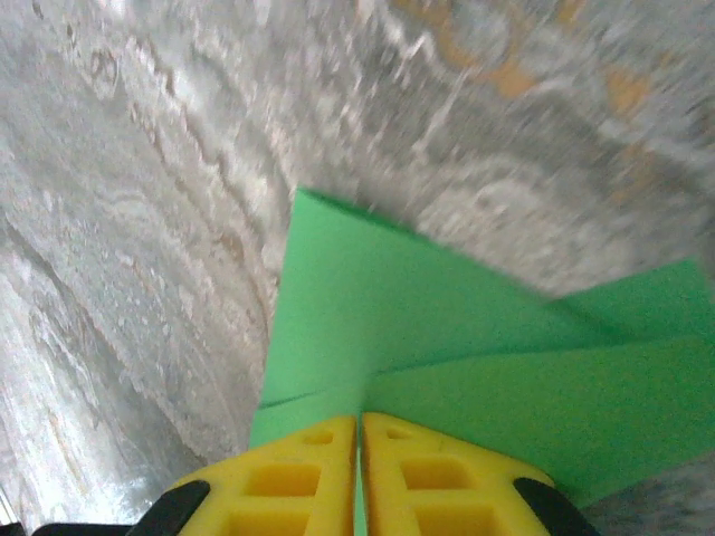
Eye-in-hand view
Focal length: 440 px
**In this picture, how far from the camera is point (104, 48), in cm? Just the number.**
14

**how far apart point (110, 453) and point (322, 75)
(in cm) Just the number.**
22

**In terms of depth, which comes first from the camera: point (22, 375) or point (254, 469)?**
point (254, 469)

